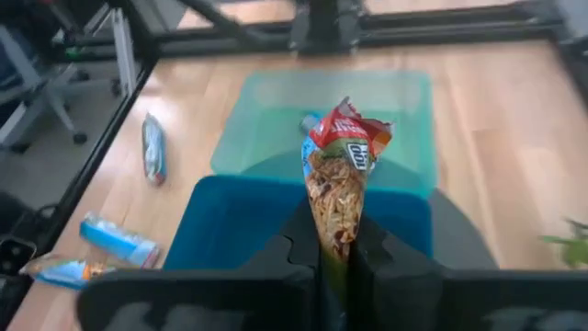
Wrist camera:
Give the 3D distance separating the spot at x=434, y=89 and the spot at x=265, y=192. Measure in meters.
0.312 m
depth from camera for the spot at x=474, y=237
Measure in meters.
0.326 m
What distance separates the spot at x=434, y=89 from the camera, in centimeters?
45.8 cm
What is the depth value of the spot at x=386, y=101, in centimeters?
44.4 cm
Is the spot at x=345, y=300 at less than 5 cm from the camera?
No
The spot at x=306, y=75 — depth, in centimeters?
44.6 cm
